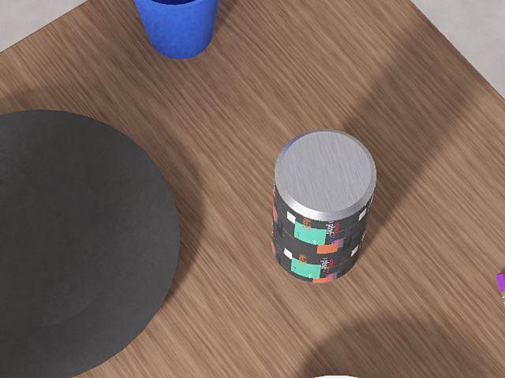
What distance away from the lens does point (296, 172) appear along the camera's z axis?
0.78m

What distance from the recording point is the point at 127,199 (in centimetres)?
89.4

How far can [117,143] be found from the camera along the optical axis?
90.6 cm

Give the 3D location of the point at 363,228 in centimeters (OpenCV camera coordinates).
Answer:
(7.5, 2.7, 82.2)

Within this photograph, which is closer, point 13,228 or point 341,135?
point 341,135

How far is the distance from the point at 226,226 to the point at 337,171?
14.3cm

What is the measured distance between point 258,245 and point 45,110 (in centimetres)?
19.2

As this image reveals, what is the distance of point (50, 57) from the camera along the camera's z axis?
3.136 ft

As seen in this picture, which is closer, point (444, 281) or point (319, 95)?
point (444, 281)

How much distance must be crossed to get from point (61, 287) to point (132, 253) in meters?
0.06

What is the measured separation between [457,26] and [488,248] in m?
0.99

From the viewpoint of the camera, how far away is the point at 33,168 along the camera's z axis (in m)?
0.91

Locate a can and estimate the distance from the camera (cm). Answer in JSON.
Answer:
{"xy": [321, 204], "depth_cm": 77.0}

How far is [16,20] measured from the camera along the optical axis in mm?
1826

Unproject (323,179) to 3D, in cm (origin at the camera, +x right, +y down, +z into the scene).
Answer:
(4.6, -0.6, 77.7)

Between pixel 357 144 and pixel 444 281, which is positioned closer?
pixel 357 144

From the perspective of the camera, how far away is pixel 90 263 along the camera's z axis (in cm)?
87.8

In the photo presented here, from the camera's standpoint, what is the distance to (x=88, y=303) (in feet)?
2.84
